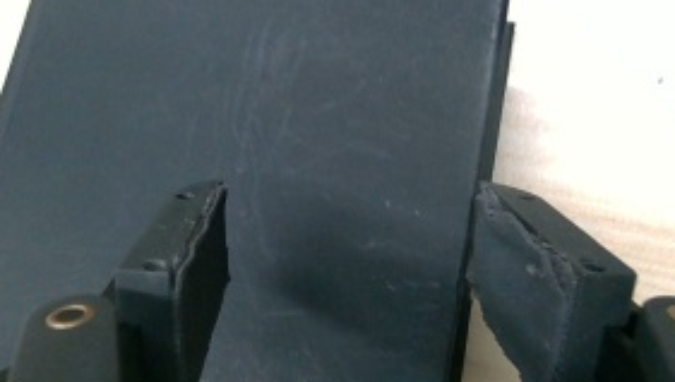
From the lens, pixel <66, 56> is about 0.168 m away.
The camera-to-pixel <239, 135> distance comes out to 0.140 m.
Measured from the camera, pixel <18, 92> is 0.174 m away.
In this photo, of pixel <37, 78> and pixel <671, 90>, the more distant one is pixel <37, 78>.
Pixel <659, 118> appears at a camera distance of 0.139 m.
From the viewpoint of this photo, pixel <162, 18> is 0.158 m away.
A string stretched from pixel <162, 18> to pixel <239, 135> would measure 0.052 m.
